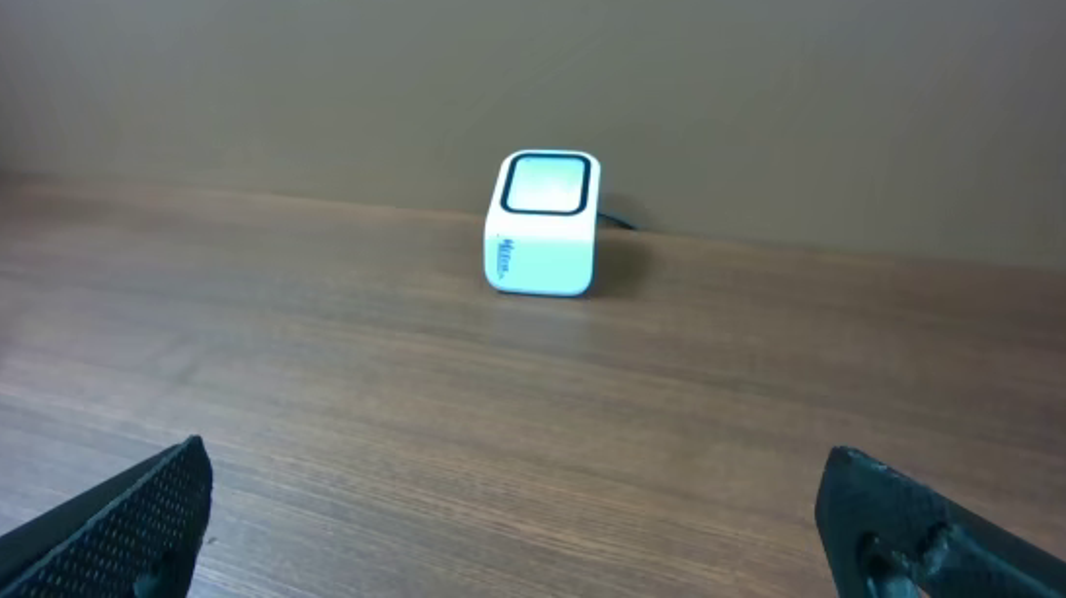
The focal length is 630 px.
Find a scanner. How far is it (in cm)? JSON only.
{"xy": [544, 223], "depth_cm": 51.2}
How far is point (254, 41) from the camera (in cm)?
68.8
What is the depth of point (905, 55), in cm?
50.7
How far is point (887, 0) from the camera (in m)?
0.494
